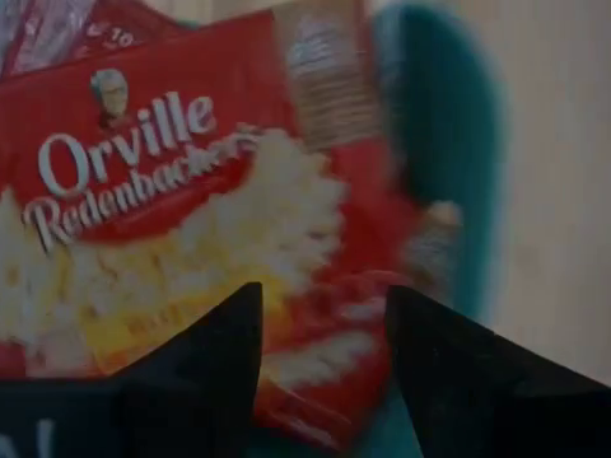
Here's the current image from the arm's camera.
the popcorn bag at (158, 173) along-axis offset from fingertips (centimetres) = 5
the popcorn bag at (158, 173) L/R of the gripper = left
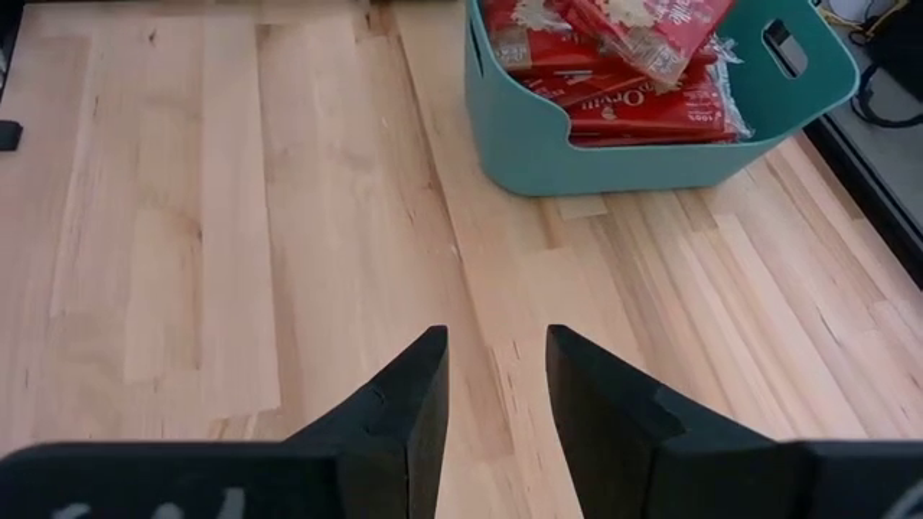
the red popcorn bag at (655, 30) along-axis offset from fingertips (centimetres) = 25
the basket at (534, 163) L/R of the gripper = right
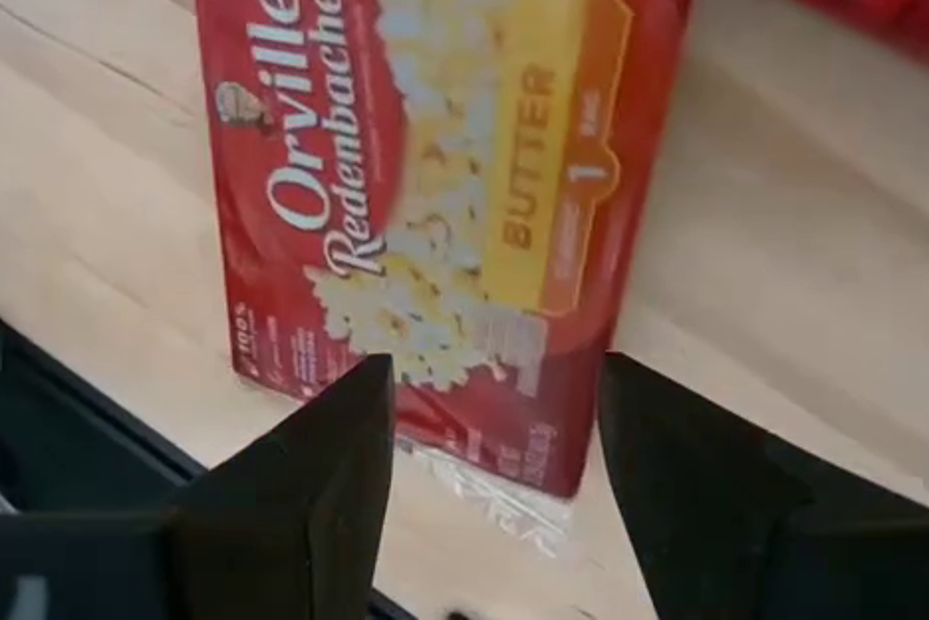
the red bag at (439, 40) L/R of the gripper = left
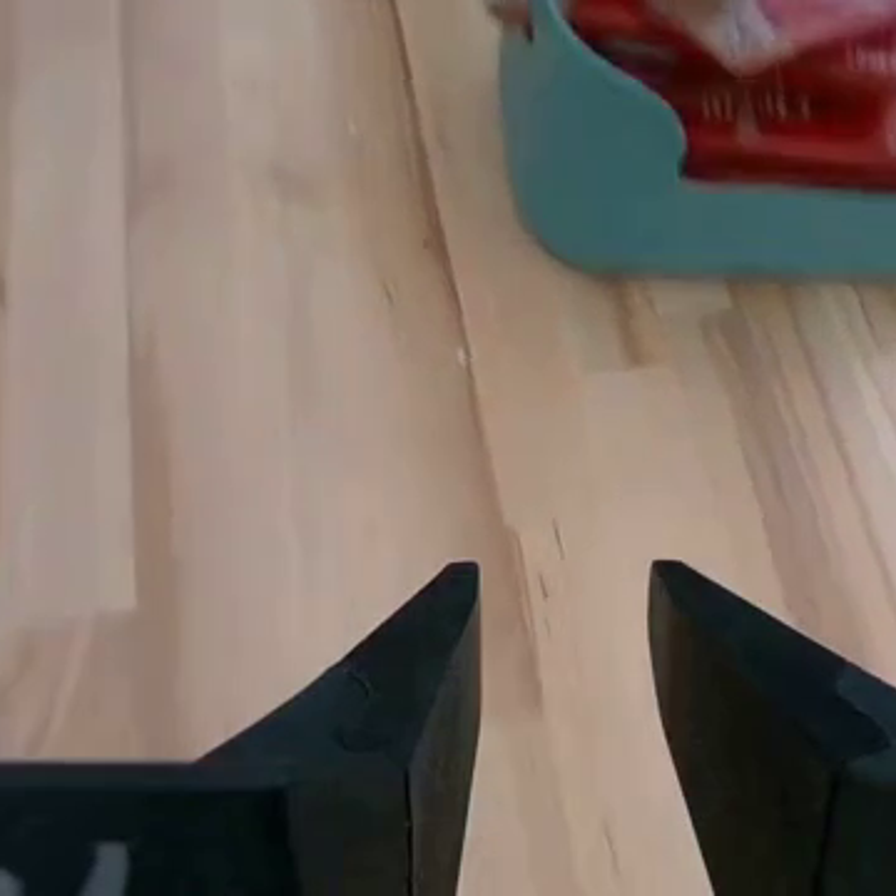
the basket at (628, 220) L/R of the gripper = right
